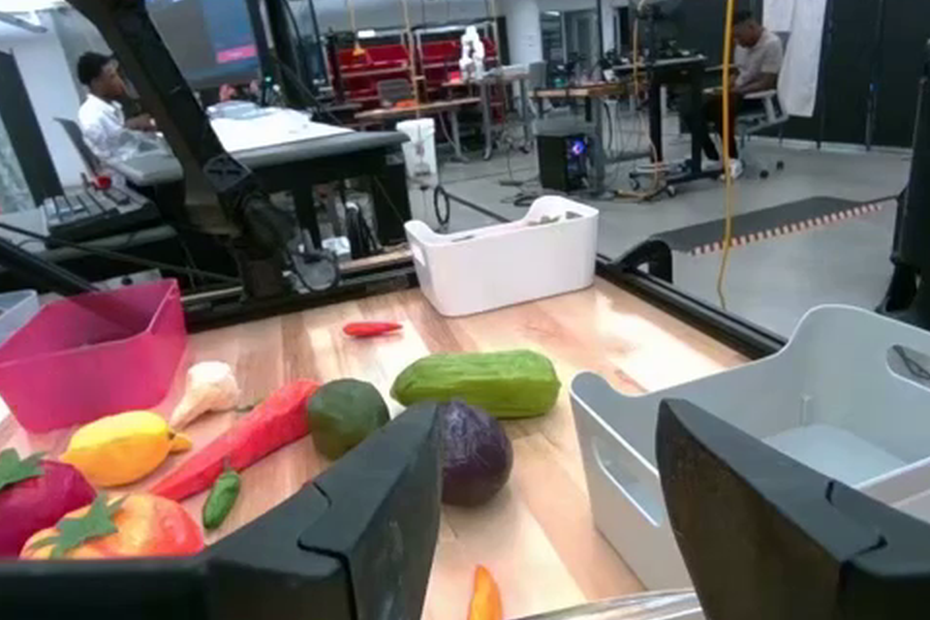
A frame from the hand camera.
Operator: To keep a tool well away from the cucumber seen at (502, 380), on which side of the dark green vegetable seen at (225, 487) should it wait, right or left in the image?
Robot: Left.
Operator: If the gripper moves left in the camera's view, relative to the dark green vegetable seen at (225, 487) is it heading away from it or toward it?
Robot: Toward it.
